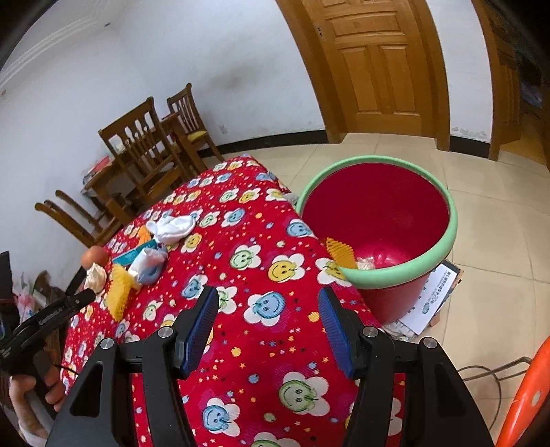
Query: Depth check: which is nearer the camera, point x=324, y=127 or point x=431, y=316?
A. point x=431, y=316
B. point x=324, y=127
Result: A
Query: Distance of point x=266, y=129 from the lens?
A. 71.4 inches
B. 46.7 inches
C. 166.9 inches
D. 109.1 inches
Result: A
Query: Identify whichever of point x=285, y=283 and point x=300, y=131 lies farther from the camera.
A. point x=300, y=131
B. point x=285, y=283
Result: A
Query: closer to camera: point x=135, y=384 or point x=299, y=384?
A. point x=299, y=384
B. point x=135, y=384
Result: A
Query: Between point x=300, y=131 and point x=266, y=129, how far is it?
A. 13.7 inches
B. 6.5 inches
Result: A
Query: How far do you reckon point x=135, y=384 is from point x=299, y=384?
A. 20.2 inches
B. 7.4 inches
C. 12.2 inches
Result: B
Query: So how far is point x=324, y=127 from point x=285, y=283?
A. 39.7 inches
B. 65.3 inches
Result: B
